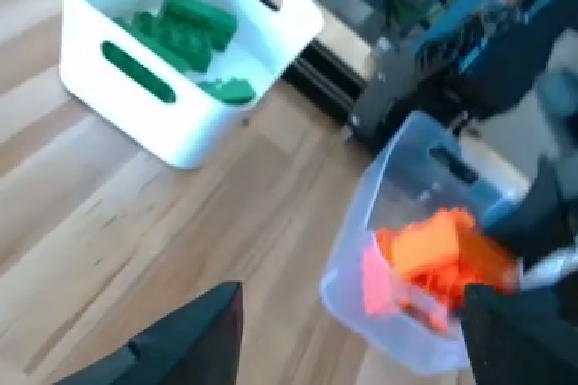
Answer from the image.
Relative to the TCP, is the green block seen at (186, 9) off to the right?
Nope
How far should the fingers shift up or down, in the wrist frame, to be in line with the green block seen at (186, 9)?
8.3 cm up
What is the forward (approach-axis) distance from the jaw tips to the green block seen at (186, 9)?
About 36.6 cm
